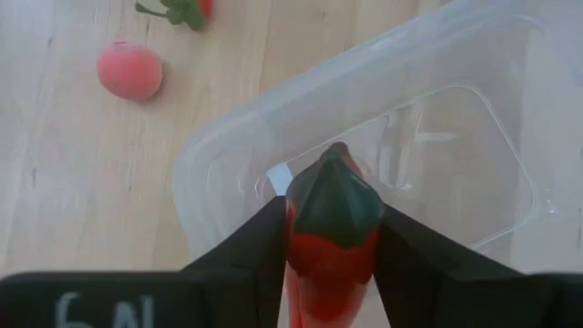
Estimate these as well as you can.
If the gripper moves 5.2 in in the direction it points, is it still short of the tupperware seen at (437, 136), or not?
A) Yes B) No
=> B)
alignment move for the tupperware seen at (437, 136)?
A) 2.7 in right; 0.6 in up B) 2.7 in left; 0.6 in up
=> A)
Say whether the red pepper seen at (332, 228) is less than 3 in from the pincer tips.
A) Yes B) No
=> A)
